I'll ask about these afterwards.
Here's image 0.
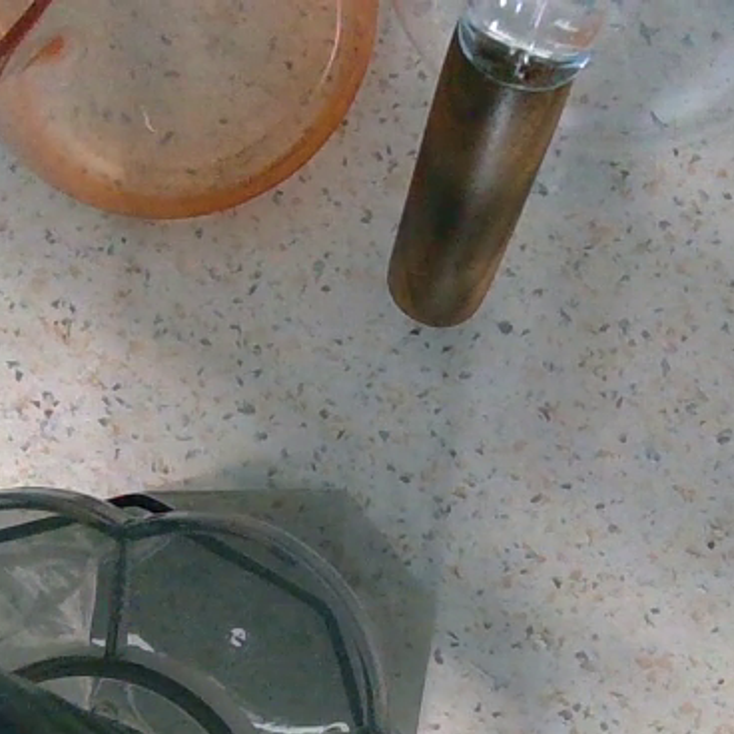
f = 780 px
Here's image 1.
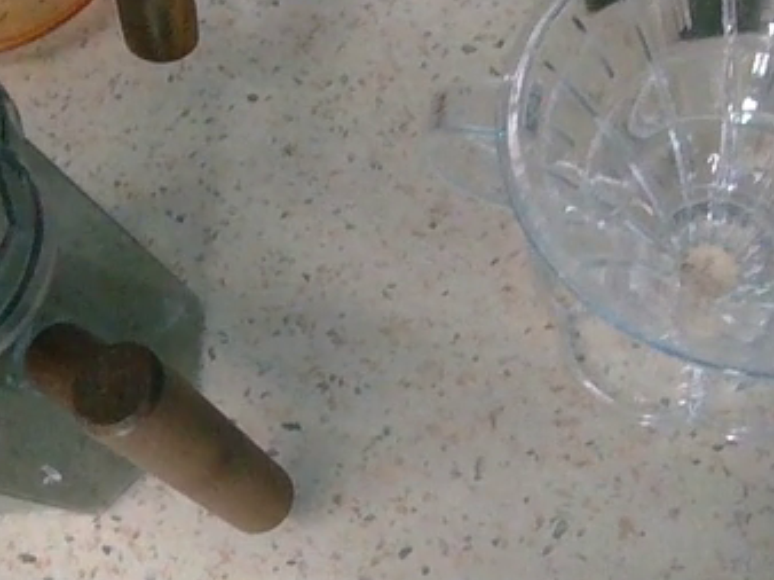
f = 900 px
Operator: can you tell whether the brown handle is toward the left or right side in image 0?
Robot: right
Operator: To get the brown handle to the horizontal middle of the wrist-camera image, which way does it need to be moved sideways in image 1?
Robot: right
